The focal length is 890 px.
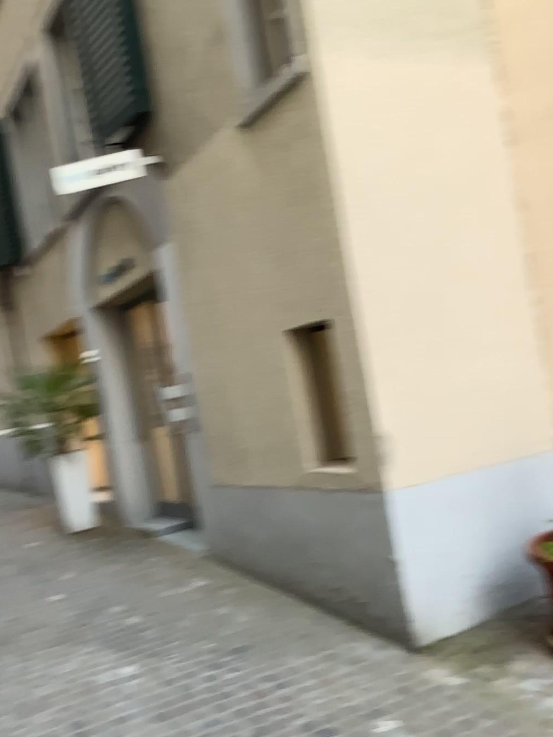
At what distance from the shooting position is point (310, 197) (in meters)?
4.17

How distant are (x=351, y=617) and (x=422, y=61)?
2.76 m

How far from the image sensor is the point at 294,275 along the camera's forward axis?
4399 mm

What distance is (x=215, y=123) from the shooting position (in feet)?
16.3

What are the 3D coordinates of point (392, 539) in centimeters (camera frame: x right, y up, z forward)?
(52, -76, 391)

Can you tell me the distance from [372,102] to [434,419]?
4.95 ft

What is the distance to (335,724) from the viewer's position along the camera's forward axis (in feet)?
10.7

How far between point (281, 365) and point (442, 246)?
1055 mm

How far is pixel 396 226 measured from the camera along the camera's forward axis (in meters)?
4.14

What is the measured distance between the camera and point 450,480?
412 centimetres

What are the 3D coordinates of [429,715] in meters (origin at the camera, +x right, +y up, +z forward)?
(0.57, -1.28, 3.23)

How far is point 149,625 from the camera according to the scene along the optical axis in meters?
4.74

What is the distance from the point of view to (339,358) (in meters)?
4.19

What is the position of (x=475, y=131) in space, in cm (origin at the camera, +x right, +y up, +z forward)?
(99, 119, 443)

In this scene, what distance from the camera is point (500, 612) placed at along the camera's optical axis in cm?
416
